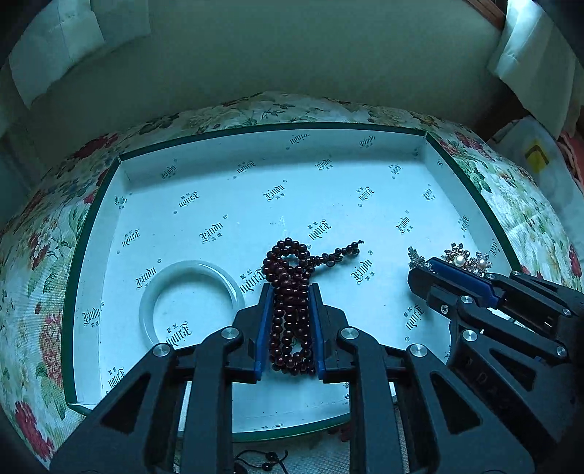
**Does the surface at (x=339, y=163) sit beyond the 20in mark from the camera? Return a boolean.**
False

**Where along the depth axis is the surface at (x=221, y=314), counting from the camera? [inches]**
4.8

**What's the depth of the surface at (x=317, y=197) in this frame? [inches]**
7.0

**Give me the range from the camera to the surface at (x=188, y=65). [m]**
0.280

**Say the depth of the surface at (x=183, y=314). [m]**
0.121

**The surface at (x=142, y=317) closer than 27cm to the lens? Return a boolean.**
True

